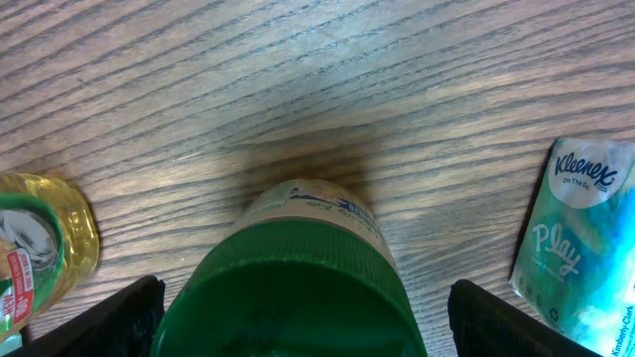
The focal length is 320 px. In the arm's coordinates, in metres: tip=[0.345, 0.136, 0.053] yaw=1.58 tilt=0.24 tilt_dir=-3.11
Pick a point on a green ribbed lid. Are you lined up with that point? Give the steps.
Green ribbed lid: at (297, 288)
Where the gripper would land: (313, 295)
Gap right in the picture: about -0.003 m
Gap up in the picture: about 0.016 m
Picture right, in the arm's axes = (cos(yaw), sin(yaw)) = (cos(1.58), sin(1.58)) = (-0.009, 1.000)
Picture up, in the arm's axes = (-sin(yaw), cos(yaw)) = (-1.000, -0.009)
Move = gap right * picture right + gap up * picture up = -0.003 * (-0.009, 1.000) + 0.016 * (-1.000, -0.009) = (-0.016, -0.003) m
New position = tip + move = (0.345, 0.136) + (-0.016, -0.003) = (0.329, 0.133) m
Distance to move = sqrt((-0.016)^2 + (-0.003)^2) = 0.016 m
Lined up (within 0.02 m)? 0.016 < 0.02, so yes
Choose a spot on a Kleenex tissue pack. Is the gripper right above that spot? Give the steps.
Kleenex tissue pack: at (570, 243)
Where the gripper would land: (313, 295)
Gap right in the picture: about 0.097 m
Gap up in the picture: about 0.004 m
Picture right, in the arm's axes = (cos(yaw), sin(yaw)) = (cos(1.58), sin(1.58)) = (-0.009, 1.000)
Picture up, in the arm's axes = (-sin(yaw), cos(yaw)) = (-1.000, -0.009)
Move = gap right * picture right + gap up * picture up = 0.097 * (-0.009, 1.000) + 0.004 * (-1.000, -0.009) = (-0.005, 0.097) m
New position = tip + move = (0.345, 0.136) + (-0.005, 0.097) = (0.340, 0.233) m
Distance to move = sqrt((-0.005)^2 + 0.097^2) = 0.097 m
Lined up (within 0.02 m)? 0.097 >= 0.02, so no
